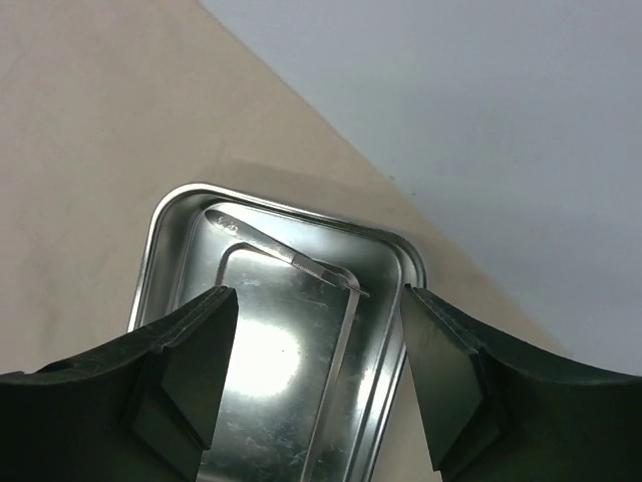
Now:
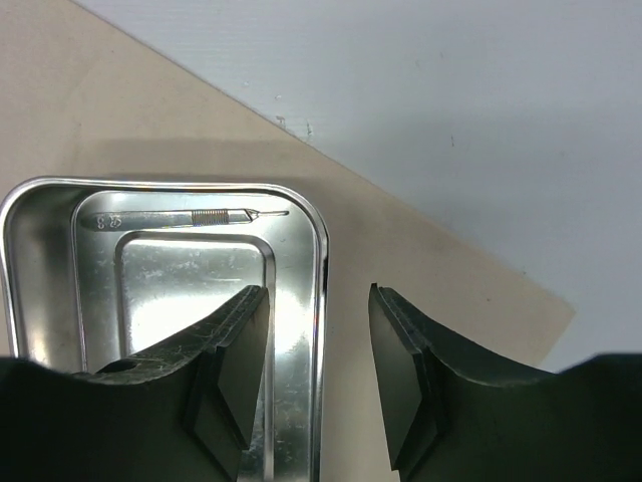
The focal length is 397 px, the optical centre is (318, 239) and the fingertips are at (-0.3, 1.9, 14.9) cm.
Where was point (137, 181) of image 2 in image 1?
[264, 199]
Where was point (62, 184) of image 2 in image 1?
[213, 190]
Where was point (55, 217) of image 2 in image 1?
[186, 214]
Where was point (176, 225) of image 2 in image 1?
[280, 246]
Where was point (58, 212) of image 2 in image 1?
[191, 211]
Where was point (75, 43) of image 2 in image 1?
[242, 82]
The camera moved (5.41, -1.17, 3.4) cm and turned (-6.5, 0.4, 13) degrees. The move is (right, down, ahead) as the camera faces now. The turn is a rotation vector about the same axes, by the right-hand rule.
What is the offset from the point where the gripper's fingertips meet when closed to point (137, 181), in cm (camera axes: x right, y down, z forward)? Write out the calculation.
Match in image 1: (264, 199)
Lens distortion: small
Corrected for the turn = (264, 199) rotated by (6.5, -0.4, -13) degrees = (247, 167)
Parallax in x = 247 - 137 = 110 px
Pixels from centre = 247 - 318 = -71 px
Depth = (focal length × move right - pixels from centre × move ahead) / parallax = (397 × 5.41 - (-71) × 3.4) / 110 = (2147.77 - (-241.4)) / 110 = 2389.17 / 110 = 21.7 cm
Right of the camera = (x - centre x) × depth / focal length = (137 - 318) × 21.7 / 397 = -9.9 cm
Down from the camera = (y - centre y) × depth / focal length = (181 - 239) × 21.7 / 397 = -3.2 cm
Offset = (right, down, depth) - fingertips = (-9.9, -3.2, 21.7) - (-0.3, 1.9, 14.9) = (-9.6, -5.1, 6.8) cm
Between the fingers? no
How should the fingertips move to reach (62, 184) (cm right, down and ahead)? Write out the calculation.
Match in image 1: (213, 190)
Lens distortion: small
Corrected for the turn = (213, 190) rotated by (6.5, -0.4, -13) degrees = (195, 170)
Parallax in x = 195 - 62 = 133 px
Pixels from centre = 195 - 318 = -123 px
Depth = (focal length × move right - pixels from centre × move ahead) / parallax = (397 × 5.41 - (-123) × 3.4) / 133 = (2147.77 - (-418.2)) / 133 = 2565.97 / 133 = 19.3 cm
Right of the camera ≈ -12.6 cm
Down from the camera ≈ -2.7 cm
Offset = (right, down, depth) - fingertips = (-12.6, -2.7, 19.3) - (-0.3, 1.9, 14.9) = (-12.3, -4.6, 4.4) cm
Between the fingers? no
